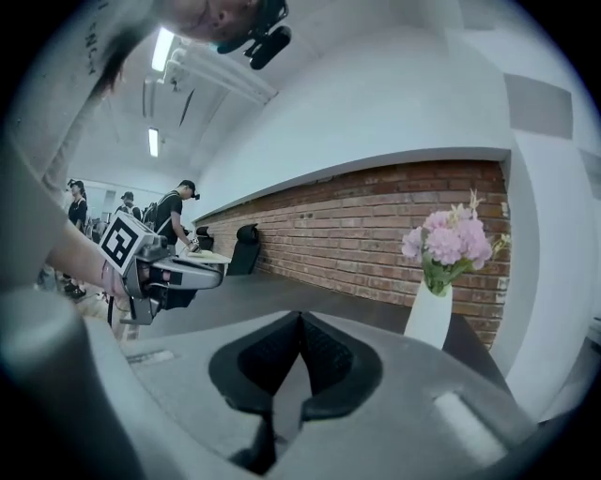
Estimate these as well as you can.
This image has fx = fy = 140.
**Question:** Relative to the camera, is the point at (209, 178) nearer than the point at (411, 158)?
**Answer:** no

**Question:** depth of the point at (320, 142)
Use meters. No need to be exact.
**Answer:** 0.8 m

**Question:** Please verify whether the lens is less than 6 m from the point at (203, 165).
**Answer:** yes

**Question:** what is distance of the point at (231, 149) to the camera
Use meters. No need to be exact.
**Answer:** 2.0 m

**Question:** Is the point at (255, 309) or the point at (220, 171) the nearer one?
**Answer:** the point at (255, 309)

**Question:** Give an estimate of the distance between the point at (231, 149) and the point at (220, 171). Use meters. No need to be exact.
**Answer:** 0.4 m

